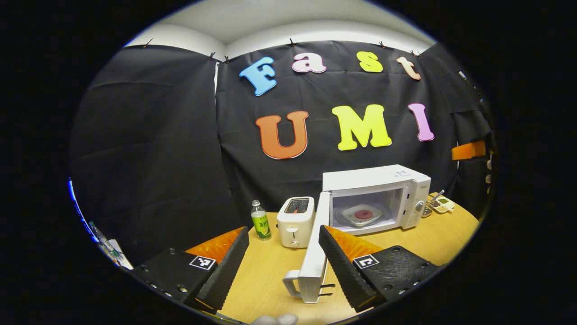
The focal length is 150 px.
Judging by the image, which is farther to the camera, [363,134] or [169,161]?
[363,134]

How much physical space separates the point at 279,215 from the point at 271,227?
0.218m

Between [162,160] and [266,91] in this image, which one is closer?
[162,160]

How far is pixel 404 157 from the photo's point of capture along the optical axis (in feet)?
2.152

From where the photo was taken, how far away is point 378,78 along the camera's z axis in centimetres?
62.1

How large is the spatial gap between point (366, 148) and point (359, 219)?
17.98 inches

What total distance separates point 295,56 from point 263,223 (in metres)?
1.090

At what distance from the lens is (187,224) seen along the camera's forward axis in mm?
573

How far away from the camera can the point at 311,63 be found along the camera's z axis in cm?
68.9

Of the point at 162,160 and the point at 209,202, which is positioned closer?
the point at 162,160

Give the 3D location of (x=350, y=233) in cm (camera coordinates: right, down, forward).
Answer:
(23.8, 28.7, 44.3)

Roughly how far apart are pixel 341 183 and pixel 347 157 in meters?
0.352

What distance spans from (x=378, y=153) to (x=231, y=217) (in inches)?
39.13

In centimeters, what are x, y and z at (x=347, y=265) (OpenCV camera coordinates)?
(4.0, 7.4, 6.7)

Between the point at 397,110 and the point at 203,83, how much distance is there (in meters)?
1.225

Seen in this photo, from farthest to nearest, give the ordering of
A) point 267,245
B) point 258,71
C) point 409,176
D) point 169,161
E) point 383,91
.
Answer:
point 258,71 → point 383,91 → point 169,161 → point 267,245 → point 409,176

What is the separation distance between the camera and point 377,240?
38.1 centimetres

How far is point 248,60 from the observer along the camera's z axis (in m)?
0.738

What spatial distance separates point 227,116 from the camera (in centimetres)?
77.3

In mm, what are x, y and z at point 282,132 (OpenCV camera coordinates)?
(-23, -209, 786)

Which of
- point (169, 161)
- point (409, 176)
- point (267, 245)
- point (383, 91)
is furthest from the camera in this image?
point (383, 91)

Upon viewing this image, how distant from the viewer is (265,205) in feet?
2.794

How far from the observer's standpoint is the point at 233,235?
0.379ft
